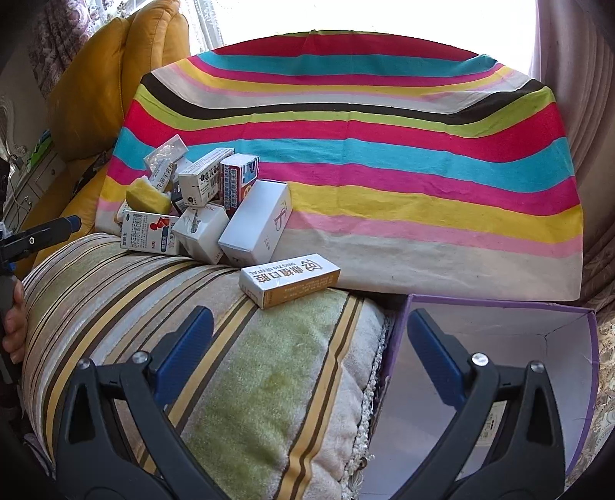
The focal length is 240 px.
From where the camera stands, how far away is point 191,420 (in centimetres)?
7.7

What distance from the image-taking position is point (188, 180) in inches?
7.29

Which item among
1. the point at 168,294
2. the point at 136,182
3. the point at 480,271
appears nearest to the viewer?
the point at 168,294

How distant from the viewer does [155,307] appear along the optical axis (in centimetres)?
13.2

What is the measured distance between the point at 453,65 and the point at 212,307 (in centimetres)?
70.7

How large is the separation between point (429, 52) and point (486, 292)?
60.2 centimetres

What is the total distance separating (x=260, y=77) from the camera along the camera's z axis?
53.0cm

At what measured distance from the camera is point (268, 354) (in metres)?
0.122

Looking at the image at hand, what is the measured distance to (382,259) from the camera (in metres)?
0.216

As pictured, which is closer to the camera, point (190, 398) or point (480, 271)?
point (190, 398)

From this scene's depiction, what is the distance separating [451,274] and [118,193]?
1.823 ft

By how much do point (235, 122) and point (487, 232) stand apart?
1.556ft

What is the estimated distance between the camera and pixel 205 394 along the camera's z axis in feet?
0.298

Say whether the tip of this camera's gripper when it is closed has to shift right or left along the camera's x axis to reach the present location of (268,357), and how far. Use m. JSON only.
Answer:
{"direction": "left", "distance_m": 0.025}

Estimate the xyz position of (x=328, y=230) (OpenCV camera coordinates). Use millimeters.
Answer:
(18, -8, 241)

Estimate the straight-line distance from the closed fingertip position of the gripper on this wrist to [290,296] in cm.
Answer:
3.8

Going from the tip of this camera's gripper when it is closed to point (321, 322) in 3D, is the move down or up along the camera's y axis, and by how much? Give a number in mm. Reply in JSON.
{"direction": "down", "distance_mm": 21}

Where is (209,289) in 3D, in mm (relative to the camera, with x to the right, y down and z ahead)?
(-74, 36, 158)

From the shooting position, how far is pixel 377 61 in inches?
18.31

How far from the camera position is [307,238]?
239 millimetres

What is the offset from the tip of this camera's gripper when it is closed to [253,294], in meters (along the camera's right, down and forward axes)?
(-0.039, 0.000, 0.022)

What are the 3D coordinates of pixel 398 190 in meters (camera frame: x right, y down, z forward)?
(0.104, -0.057, 0.264)

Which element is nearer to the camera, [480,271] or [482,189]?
[480,271]

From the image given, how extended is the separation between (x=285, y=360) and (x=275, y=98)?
539 mm

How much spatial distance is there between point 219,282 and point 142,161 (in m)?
0.418

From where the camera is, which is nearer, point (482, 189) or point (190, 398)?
point (190, 398)

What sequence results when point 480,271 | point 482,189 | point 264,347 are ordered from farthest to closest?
point 482,189, point 480,271, point 264,347
